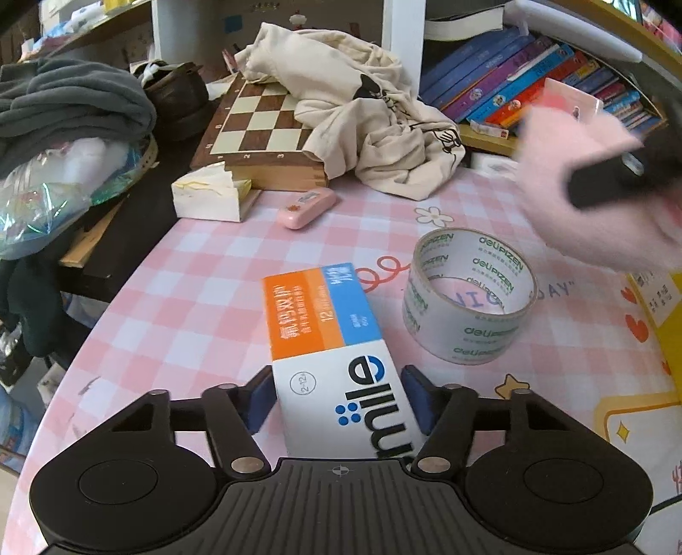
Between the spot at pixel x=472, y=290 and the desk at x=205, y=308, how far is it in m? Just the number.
0.196
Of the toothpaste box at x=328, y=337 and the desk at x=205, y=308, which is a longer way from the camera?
desk
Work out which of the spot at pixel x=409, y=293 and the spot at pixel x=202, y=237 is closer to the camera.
spot at pixel x=409, y=293
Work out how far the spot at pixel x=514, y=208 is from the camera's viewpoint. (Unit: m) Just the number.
0.323
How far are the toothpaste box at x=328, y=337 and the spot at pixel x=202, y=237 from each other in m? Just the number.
0.189
